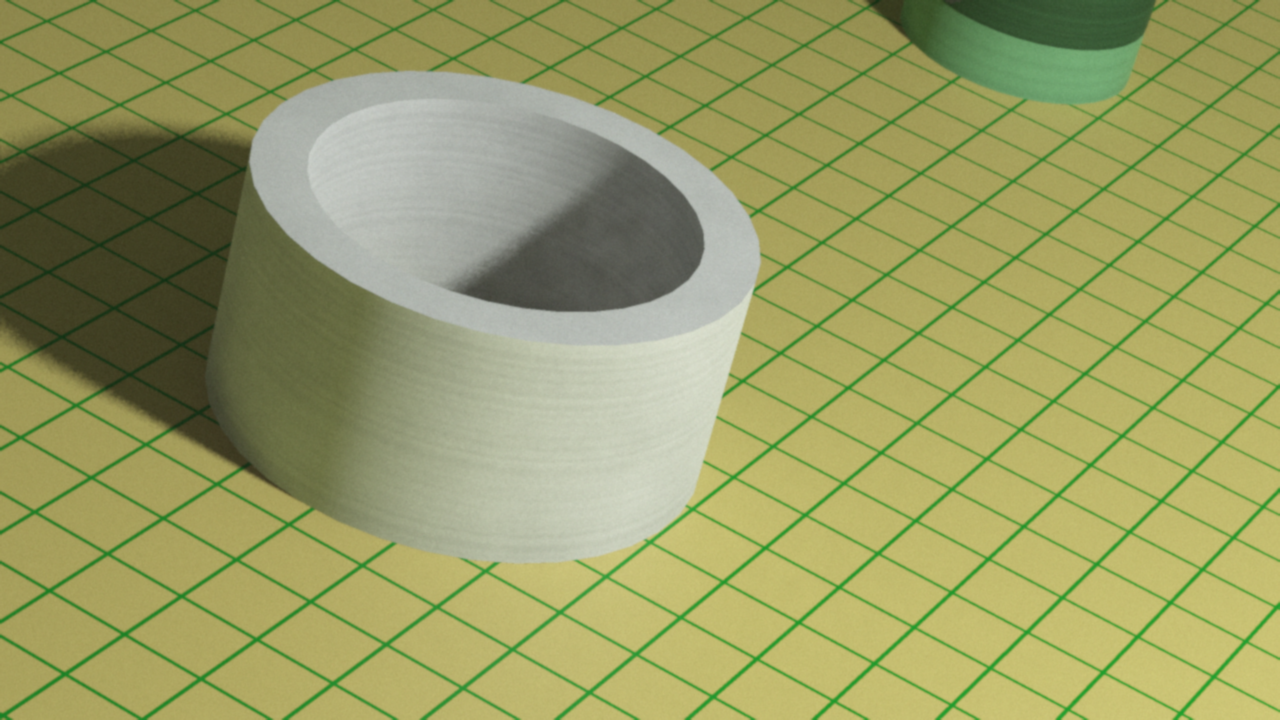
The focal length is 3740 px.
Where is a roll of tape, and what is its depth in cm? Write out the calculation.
Location: (460, 376)
Edge pixels: (231, 247), (723, 388)
Size in the image = sqrt((723 - 231)**2 + (388 - 247)**2) = 512 px
Real size ~ 9.5 cm
Depth = focal length * real size / size in the image = 3740 * 9.5 / 512 = 69.4 cm
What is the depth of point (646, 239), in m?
0.73
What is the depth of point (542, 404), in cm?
66.7
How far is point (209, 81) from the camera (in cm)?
81.3
